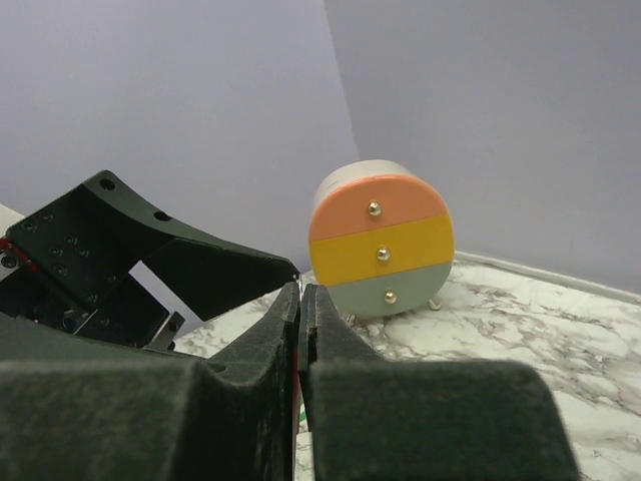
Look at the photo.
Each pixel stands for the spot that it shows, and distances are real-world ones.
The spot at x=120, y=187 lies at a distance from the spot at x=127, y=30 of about 622 millimeters.
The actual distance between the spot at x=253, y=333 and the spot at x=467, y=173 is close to 767 millimeters.
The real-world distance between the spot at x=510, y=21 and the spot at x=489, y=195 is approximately 299 millimeters.
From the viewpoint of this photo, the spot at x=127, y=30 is 679 millimeters away.
